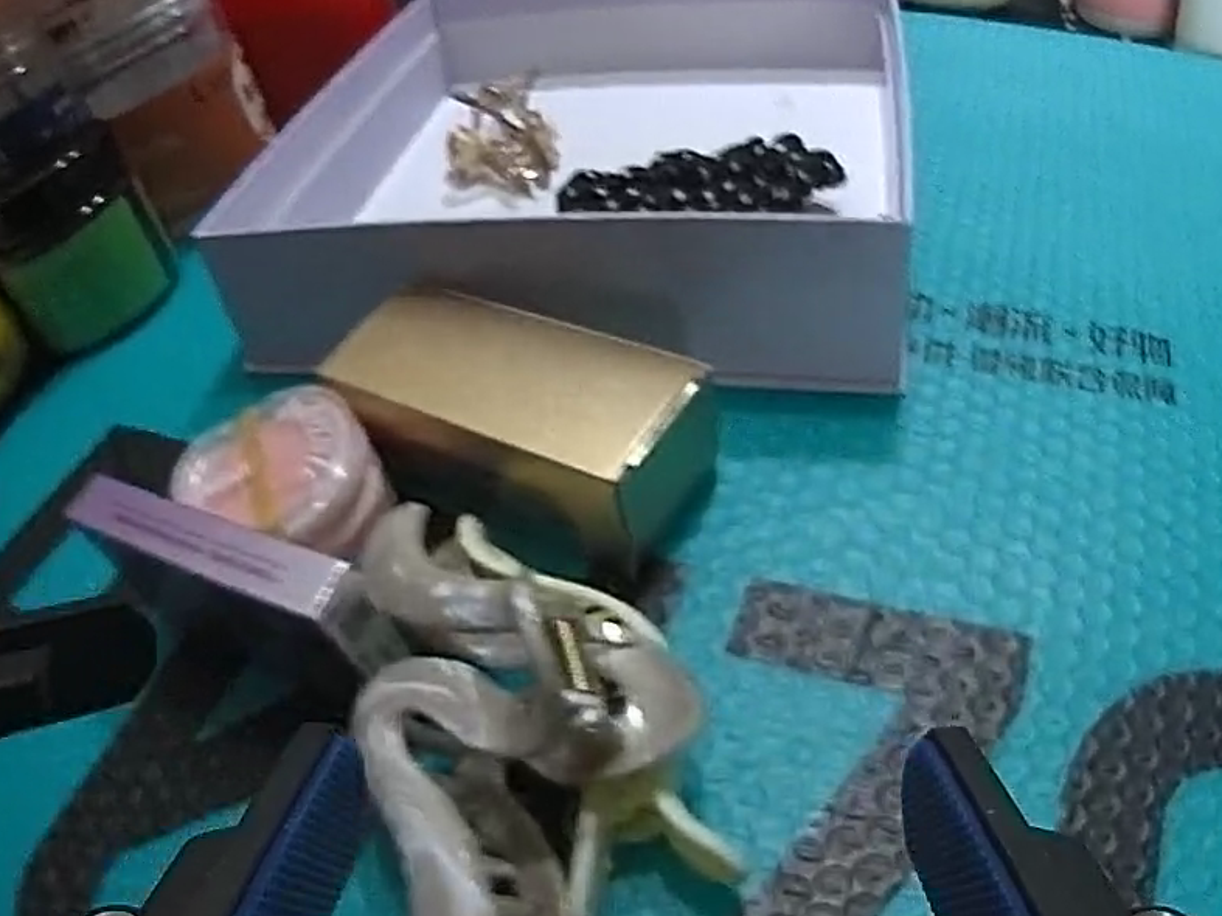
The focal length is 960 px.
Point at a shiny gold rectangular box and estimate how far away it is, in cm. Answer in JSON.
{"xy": [538, 413], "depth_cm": 22.9}
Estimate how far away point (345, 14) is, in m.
0.407
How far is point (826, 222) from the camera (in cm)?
23.6
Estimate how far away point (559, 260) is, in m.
0.261
